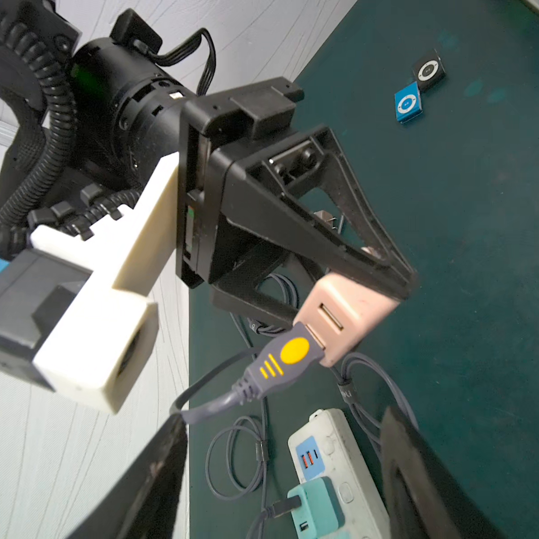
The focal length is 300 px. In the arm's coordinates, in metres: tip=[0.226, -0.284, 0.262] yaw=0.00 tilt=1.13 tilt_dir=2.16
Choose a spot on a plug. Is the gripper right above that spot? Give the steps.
Plug: pixel (318, 517)
Where the gripper would land: (507, 402)
Error right in the picture ≈ -0.157 m
Error up in the picture ≈ -0.095 m
Picture right, in the arm's axes = (cos(yaw), sin(yaw)) = (cos(0.00), sin(0.00)) = (1.000, 0.000)
Picture up, in the arm's axes = (-sin(yaw), cos(yaw)) = (0.000, 1.000)
Move = error right * picture right + error up * picture up = -0.157 * (1.000, 0.000) + (-0.095) * (0.000, 1.000) = (-0.157, -0.095) m
New position = tip + move = (0.226, -0.284) + (-0.157, -0.095) = (0.069, -0.379) m
Length of the move = sqrt((-0.157)^2 + (-0.095)^2) = 0.184 m
Lined up (within 0.02 m)? 0.184 >= 0.02, so no
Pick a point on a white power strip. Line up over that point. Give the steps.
White power strip: pixel (324, 450)
Where the gripper would land: (507, 402)
Error right in the picture ≈ -0.170 m
Error up in the picture ≈ -0.047 m
Picture right, in the arm's axes = (cos(yaw), sin(yaw)) = (cos(0.00), sin(0.00)) = (1.000, 0.000)
Picture up, in the arm's axes = (-sin(yaw), cos(yaw)) = (0.000, 1.000)
Move = error right * picture right + error up * picture up = -0.170 * (1.000, 0.000) + (-0.047) * (0.000, 1.000) = (-0.170, -0.047) m
New position = tip + move = (0.226, -0.284) + (-0.170, -0.047) = (0.056, -0.331) m
Length of the move = sqrt((-0.170)^2 + (-0.047)^2) = 0.176 m
Lined up before the move (within 0.02 m)? 0.176 >= 0.02, so no
